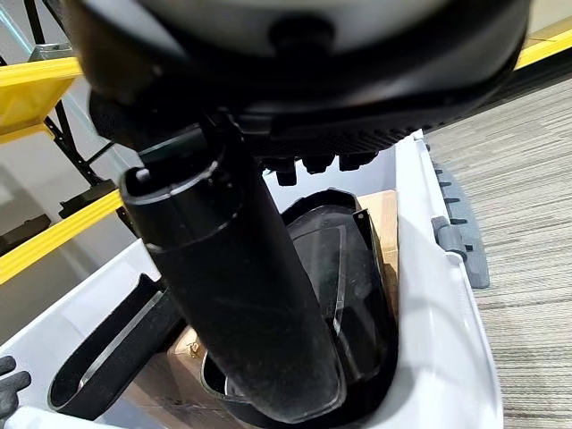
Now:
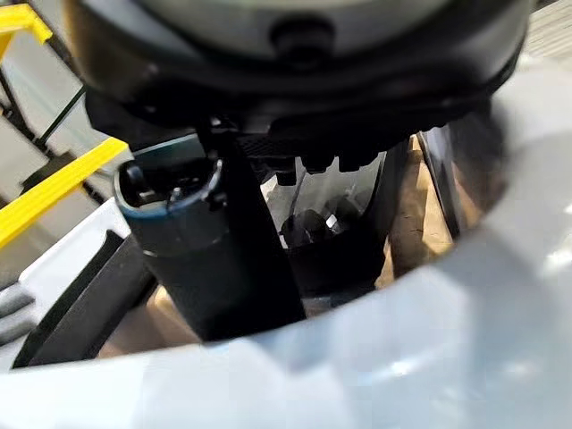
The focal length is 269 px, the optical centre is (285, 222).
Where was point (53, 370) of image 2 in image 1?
out of view
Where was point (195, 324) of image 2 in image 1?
on the gripper
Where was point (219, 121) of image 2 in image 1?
on the gripper
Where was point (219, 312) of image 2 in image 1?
on the gripper
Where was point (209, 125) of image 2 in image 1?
on the gripper
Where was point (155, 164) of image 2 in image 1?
on the gripper
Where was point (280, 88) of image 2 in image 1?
on the gripper
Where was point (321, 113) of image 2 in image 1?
on the gripper
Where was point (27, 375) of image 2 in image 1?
out of view
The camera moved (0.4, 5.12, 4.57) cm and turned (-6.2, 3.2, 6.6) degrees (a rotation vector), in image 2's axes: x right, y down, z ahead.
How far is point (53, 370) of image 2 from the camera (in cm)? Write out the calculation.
Same point in image 1: out of view, so can't triangulate
Estimated depth ≈ 6.0 cm
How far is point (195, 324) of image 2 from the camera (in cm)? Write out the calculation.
Same point in image 1: it moves with the camera, so can't triangulate
Estimated depth ≈ 7.4 cm
